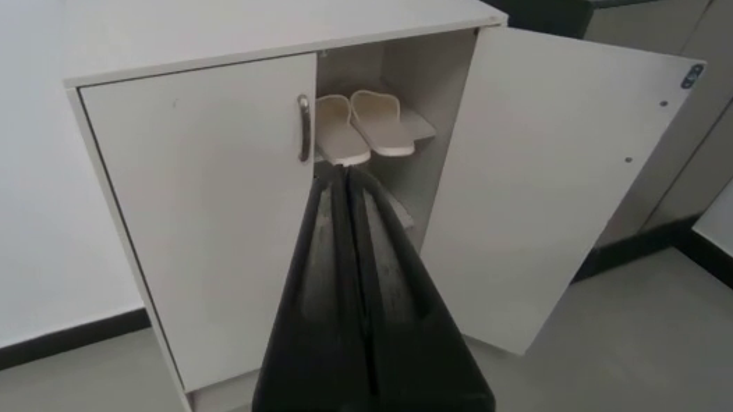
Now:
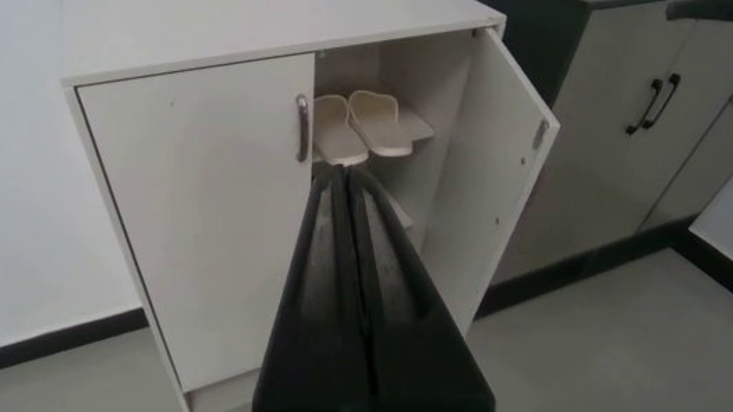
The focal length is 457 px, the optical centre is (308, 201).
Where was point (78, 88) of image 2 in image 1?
[81, 89]
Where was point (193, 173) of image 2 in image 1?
[195, 173]
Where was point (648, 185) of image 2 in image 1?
[651, 184]
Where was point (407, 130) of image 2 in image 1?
[409, 129]
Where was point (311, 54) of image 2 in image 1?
[313, 54]
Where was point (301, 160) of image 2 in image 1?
[303, 160]
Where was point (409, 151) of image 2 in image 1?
[411, 150]
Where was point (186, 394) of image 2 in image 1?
[188, 394]
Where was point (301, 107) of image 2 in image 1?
[303, 107]
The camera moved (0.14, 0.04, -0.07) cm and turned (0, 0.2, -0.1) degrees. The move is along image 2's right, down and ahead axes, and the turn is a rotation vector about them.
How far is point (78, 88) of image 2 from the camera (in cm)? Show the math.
In image 1: (81, 89)
Lens distortion: small
Without the rotation = (81, 89) rotated by (0, -0.2, 0.1) degrees = (79, 88)
Parallax in x = 79 - 78 = 1 px, too small to triangulate
Depth ≈ 46.5 cm
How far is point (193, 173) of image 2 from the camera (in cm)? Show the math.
In image 1: (195, 173)
Lens distortion: small
Without the rotation = (195, 173) rotated by (0, -0.2, 0.1) degrees = (193, 173)
Parallax in x = 193 - 193 = 0 px, too small to triangulate
Depth ≈ 59.1 cm
